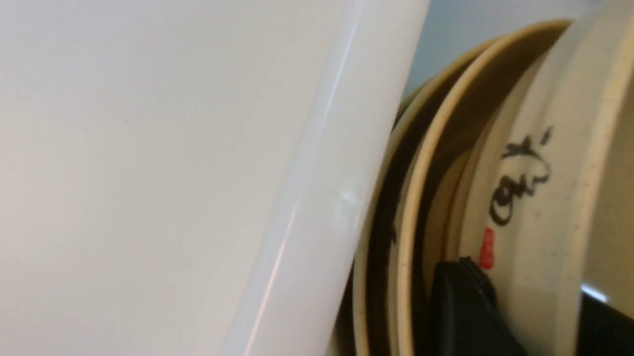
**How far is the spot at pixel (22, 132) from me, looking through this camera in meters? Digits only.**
0.216

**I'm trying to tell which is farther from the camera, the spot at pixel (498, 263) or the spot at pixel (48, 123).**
spot at pixel (48, 123)

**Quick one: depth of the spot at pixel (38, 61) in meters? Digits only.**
0.223

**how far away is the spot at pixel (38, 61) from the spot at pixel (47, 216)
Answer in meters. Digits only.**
0.078

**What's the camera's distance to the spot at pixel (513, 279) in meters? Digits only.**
0.098

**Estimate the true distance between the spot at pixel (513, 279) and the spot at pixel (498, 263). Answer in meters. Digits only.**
0.005

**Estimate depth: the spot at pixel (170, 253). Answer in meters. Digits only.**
0.227

